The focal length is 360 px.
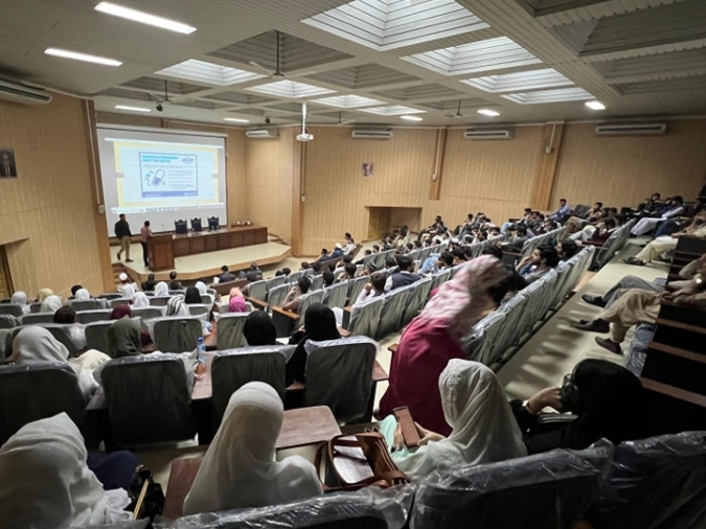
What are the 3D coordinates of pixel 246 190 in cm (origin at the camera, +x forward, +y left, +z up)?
(1458, 458, 310)

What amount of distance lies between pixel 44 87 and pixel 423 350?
826cm

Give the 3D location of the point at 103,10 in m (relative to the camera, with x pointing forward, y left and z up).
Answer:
(3.13, 2.39, 2.42)

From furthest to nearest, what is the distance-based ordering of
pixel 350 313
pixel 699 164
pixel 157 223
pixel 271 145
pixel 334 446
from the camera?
pixel 271 145 → pixel 157 223 → pixel 699 164 → pixel 350 313 → pixel 334 446

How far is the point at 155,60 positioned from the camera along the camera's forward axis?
4677 millimetres

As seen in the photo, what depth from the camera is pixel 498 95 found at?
7.30 metres

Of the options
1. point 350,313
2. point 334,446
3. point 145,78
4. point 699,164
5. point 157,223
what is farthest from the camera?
point 157,223

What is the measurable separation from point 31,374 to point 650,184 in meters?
12.6

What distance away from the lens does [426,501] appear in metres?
1.18

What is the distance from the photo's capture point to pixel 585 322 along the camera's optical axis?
429 cm

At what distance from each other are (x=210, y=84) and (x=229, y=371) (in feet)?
19.7

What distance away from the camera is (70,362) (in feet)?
8.17

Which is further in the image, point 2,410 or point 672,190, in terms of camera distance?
point 672,190

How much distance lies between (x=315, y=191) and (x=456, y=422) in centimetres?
1237

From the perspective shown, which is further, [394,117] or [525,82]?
[394,117]

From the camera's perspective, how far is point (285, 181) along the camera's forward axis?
13548 millimetres

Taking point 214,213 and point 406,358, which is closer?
point 406,358

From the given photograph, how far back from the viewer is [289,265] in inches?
514

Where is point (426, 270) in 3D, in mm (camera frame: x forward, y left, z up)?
(6745, -1263, -102)

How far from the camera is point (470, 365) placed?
168cm

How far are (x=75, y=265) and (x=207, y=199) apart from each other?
5988 mm

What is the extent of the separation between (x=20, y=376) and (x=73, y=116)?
7.47 meters

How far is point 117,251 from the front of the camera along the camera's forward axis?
10.6 m
